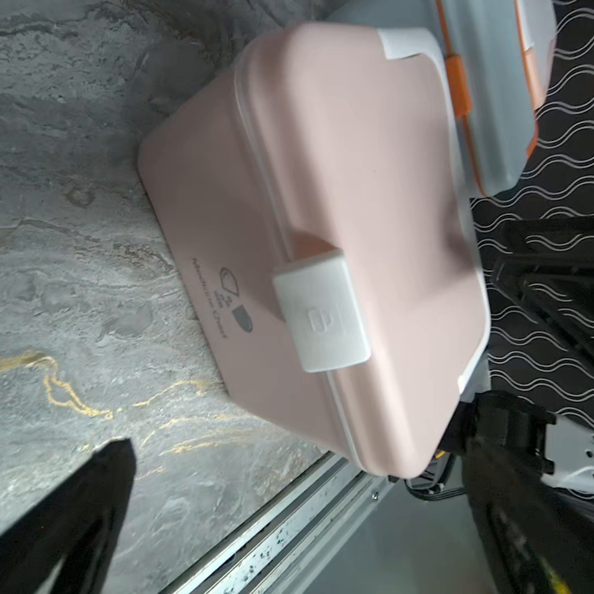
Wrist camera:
To line the gripper up with the white latch at pixel x=316, y=295, it should move 1 cm to the right and 1 cm up.
Looking through the camera, the white latch at pixel x=316, y=295 is about 15 cm away.
